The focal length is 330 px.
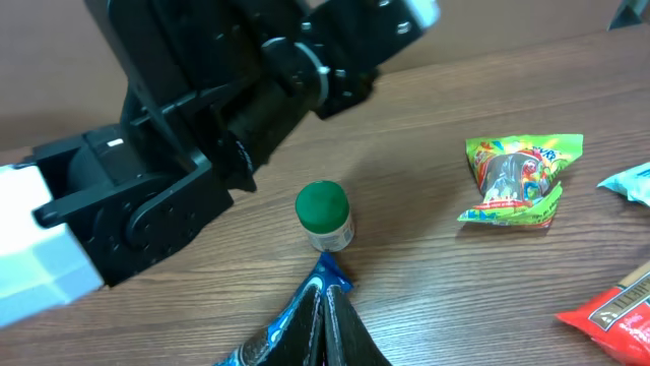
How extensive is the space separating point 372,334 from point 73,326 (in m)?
0.426

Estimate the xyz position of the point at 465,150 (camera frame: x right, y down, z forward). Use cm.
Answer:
(22.5, -4.8, 51.5)

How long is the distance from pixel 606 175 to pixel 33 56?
987 mm

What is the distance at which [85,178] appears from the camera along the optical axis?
168 millimetres

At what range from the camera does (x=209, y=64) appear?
15.8 cm

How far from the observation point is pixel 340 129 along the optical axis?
600 mm

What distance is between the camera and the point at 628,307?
31.6 cm

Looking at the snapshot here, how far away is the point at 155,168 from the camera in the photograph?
178 millimetres

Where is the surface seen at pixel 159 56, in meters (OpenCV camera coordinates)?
(-0.074, -0.057, 0.149)

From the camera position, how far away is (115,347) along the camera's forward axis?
0.438m

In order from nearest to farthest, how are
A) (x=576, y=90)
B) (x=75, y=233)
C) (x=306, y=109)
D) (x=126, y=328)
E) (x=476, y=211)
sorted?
1. (x=75, y=233)
2. (x=306, y=109)
3. (x=476, y=211)
4. (x=126, y=328)
5. (x=576, y=90)

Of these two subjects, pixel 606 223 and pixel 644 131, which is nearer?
pixel 606 223

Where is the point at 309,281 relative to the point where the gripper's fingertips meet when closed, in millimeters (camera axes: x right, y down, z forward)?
(-15, 86, 306)

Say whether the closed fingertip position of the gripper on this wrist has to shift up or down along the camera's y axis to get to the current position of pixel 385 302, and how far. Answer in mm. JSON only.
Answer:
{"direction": "down", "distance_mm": 114}

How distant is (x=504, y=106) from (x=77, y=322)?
2.449 ft

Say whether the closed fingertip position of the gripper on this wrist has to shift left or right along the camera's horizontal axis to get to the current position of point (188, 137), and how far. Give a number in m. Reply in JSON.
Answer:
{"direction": "left", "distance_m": 0.070}

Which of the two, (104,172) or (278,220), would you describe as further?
(278,220)

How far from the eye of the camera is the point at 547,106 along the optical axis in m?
0.537

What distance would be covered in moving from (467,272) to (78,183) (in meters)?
0.402

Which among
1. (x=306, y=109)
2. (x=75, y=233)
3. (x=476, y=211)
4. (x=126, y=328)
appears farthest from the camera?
(x=126, y=328)

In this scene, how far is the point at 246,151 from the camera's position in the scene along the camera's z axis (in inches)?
7.75

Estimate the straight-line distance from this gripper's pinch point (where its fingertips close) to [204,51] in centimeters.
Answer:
12.5

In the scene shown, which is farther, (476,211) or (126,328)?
(126,328)

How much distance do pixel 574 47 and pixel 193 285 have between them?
0.778m

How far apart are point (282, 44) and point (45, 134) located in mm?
847

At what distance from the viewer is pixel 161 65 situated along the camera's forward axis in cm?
15.2

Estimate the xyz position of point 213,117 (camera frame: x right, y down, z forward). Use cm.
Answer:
(-5.9, -3.5, 17.8)
